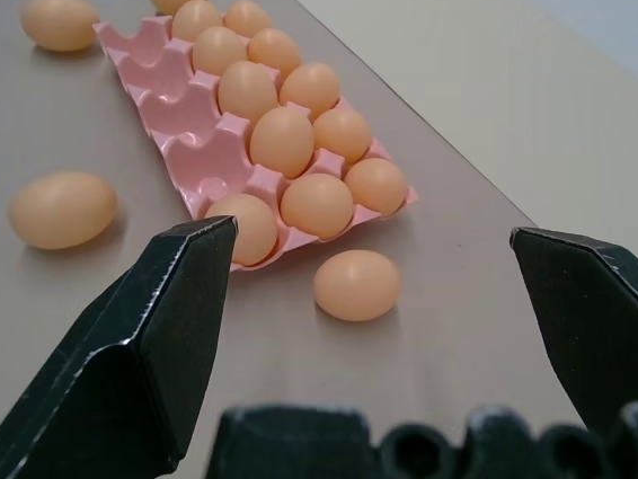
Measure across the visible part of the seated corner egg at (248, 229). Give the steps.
Physical size ≈ 3.8 cm
Edge pixels: (229, 196), (265, 258)
Size in the image = √((265 - 229)² + (258 - 196)²) = 72 px
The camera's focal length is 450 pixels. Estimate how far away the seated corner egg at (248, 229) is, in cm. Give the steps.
Distance = focal length · physical size / size in the image = 450 · 3.8 / 72 = 23.8 cm
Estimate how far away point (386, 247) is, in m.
0.286
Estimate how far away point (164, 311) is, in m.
0.062
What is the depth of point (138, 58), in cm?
34.0
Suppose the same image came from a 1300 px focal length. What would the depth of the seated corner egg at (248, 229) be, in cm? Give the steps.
Distance = focal length · physical size / size in the image = 1300 · 3.8 / 72 = 68.6 cm
